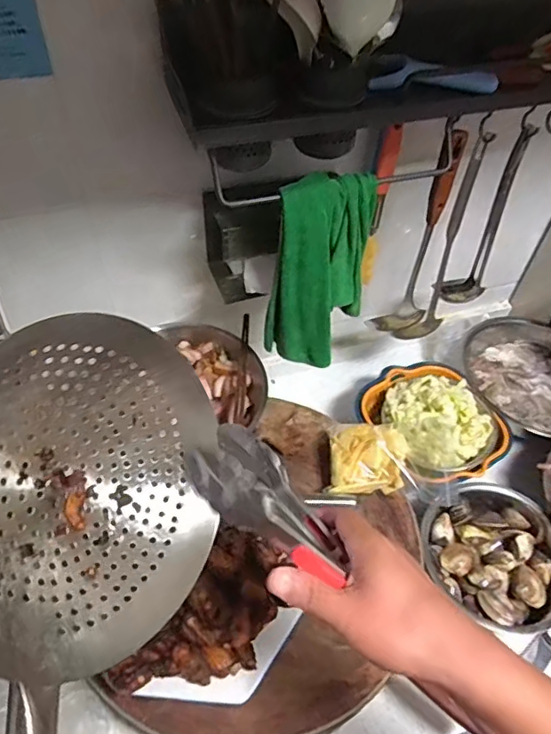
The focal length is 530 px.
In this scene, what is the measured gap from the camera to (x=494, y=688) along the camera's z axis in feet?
1.085

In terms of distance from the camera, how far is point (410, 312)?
80.5cm

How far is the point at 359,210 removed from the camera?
571 millimetres

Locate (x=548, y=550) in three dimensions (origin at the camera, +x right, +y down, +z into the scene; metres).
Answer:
(0.384, 0.258, 0.749)

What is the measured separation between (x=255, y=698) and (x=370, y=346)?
2.143ft

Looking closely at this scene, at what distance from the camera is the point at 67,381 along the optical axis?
18.76 inches

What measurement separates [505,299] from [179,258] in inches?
26.81

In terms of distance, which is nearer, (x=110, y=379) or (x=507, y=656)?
(x=507, y=656)

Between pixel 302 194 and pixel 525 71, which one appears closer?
pixel 302 194

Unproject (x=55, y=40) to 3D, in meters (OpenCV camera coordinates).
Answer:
(-0.208, -0.308, 0.503)

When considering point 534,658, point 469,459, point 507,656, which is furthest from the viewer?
point 469,459

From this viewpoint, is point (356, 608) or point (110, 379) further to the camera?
point (110, 379)

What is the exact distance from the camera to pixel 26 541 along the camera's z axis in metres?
0.446

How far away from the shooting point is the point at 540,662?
701mm

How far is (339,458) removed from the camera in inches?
29.16

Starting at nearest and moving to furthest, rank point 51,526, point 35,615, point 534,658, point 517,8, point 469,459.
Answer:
point 35,615, point 51,526, point 517,8, point 534,658, point 469,459

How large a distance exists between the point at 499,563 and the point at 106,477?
21.53 inches

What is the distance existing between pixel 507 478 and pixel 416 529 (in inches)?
9.71

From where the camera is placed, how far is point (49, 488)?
0.471 metres

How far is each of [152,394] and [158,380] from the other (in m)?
0.017

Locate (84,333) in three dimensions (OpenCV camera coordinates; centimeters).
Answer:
(-16.2, -2.8, 45.4)

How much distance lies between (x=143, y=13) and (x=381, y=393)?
1.990 ft

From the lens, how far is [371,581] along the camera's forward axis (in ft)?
1.195
